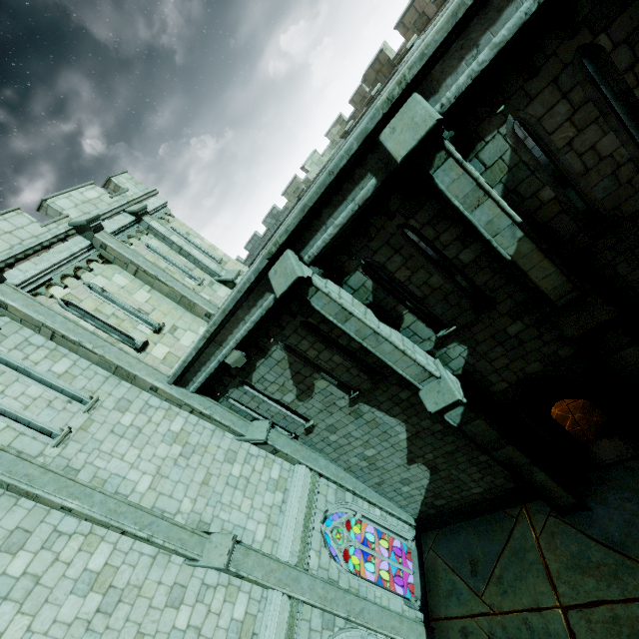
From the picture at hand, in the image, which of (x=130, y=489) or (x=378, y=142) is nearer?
(x=378, y=142)

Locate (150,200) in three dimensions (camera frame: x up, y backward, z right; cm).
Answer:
(521, -1395, -739)

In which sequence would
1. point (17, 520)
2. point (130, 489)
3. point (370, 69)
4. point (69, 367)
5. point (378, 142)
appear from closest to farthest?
point (378, 142) → point (17, 520) → point (130, 489) → point (69, 367) → point (370, 69)

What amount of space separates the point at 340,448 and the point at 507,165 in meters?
8.78

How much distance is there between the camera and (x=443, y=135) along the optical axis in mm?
4895

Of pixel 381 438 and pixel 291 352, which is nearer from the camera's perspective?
pixel 291 352

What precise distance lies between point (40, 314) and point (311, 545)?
9483mm

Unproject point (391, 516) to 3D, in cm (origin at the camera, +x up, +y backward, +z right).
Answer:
(-708, -1147, 260)

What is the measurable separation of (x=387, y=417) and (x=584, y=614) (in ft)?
19.6

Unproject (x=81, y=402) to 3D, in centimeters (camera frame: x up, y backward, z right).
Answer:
(-215, -826, -615)

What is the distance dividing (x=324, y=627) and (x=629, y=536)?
25.0ft

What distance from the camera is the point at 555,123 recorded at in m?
4.79

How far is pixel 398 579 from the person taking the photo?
1065 centimetres

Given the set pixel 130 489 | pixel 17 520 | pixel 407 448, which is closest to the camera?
pixel 17 520

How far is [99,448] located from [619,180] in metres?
11.7

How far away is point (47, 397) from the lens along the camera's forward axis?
25.1 ft

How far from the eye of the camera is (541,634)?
769 cm

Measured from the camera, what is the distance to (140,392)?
9047 millimetres

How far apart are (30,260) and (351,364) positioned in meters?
9.57

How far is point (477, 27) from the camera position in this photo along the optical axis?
163 inches

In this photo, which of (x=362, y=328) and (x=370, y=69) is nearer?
(x=362, y=328)

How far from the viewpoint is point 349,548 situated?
10203 mm

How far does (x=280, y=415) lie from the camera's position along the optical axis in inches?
390
